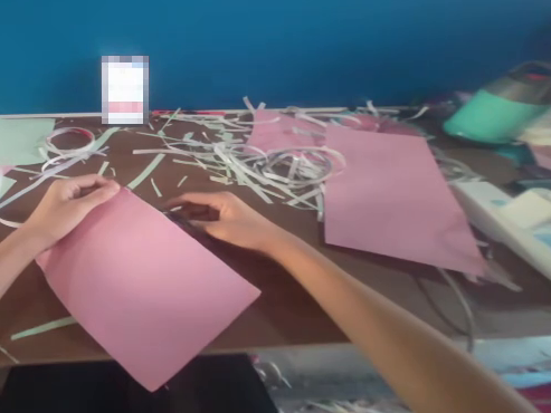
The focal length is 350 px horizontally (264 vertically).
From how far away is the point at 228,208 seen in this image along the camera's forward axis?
1.382 feet

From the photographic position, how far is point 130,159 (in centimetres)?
51.7

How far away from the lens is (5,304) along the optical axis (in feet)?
1.037

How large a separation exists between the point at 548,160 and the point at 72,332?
0.784 m

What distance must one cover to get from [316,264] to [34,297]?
28.6 cm

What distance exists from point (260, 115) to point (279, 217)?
11.62 inches

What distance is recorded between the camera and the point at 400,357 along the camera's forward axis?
1.336 feet

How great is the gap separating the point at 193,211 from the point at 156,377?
204 mm

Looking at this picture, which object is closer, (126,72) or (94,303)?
(94,303)

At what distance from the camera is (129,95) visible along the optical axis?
1.704ft

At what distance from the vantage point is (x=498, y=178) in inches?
28.72

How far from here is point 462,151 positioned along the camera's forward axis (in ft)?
2.533

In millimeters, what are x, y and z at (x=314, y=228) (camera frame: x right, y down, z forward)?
(42, 33, 532)

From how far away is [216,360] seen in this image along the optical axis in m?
0.513

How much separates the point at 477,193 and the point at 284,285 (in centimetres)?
31.4

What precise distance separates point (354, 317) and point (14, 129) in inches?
22.08

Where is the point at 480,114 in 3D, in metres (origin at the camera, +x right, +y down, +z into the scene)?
(0.325, -0.220, 0.769)

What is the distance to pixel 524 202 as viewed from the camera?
23.26 inches

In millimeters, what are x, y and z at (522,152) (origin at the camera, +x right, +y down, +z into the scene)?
(379, -136, 804)
